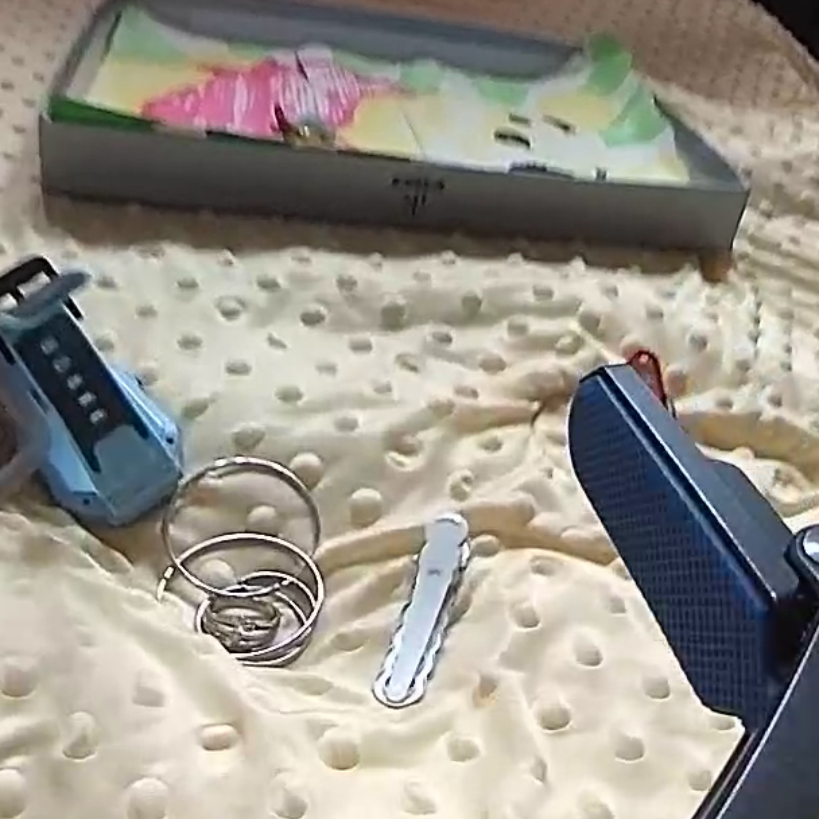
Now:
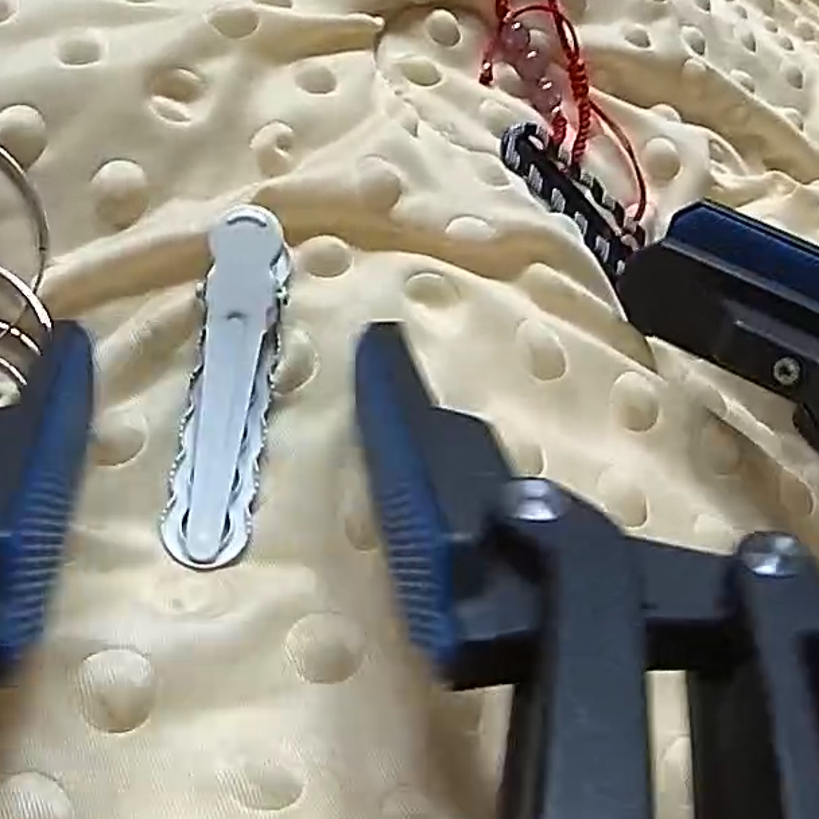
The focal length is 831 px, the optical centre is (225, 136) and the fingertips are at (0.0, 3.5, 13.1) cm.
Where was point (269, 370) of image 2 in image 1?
[450, 604]
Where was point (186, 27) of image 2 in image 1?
[411, 411]
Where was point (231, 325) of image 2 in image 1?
[431, 577]
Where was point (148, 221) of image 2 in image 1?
[382, 522]
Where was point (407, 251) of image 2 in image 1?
[535, 547]
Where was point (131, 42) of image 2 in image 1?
[376, 419]
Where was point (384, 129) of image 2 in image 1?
[530, 473]
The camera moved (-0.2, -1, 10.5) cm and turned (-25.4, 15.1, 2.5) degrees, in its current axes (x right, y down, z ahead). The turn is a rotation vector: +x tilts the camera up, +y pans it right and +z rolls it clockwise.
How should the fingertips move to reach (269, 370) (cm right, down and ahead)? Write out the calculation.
Match in image 1: (450, 604)
Lens distortion: too large to triangulate
Depth ≈ 12.6 cm
Right of the camera ≈ 0.7 cm
Down from the camera ≈ 3.7 cm
Offset = (right, down, depth) - fingertips = (0.7, 3.7, 12.6) - (0.0, 3.5, 13.1) = (0.7, 0.2, -0.5) cm
Between the fingers? yes
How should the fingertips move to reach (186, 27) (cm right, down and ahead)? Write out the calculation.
Match in image 1: (411, 411)
Lens distortion: too large to triangulate
Depth ≈ 16.0 cm
Right of the camera = (x - centre x) × depth / focal length = (186 - 225) × 16.0 / 831 = -0.8 cm
Down from the camera = (y - centre y) × depth / focal length = (27 - 136) × 16.0 / 831 = -2.1 cm
Offset = (right, down, depth) - fingertips = (-0.8, -2.1, 16.0) - (0.0, 3.5, 13.1) = (-0.8, -5.6, 2.9) cm
Between the fingers? no
